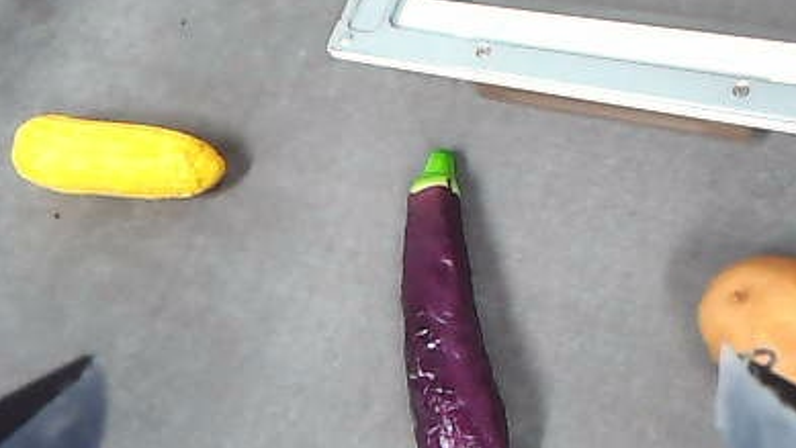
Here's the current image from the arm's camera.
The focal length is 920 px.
Operator: Seen from the camera, which direction should I sweep my arm to get from the corn at column 117, row 154 over to the eggplant at column 449, row 328: right or left?
(A) right
(B) left
Robot: (A) right
Operator: If you subtract the horizontal image position of the eggplant at column 449, row 328 from that of the corn at column 117, row 154, measured from the left edge, is the result positive?
(A) no
(B) yes
Robot: (A) no
